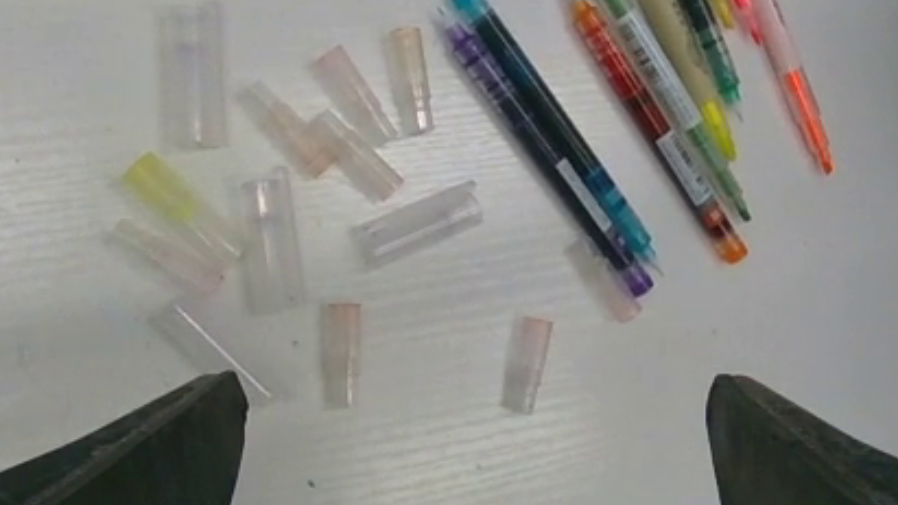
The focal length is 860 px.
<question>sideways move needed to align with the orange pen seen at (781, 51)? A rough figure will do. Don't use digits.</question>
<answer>eleven centimetres right</answer>
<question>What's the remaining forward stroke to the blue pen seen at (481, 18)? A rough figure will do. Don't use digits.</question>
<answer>seventeen centimetres</answer>
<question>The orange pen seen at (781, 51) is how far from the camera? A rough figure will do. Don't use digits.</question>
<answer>thirty-three centimetres</answer>
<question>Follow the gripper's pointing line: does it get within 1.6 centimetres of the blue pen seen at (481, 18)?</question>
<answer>no</answer>
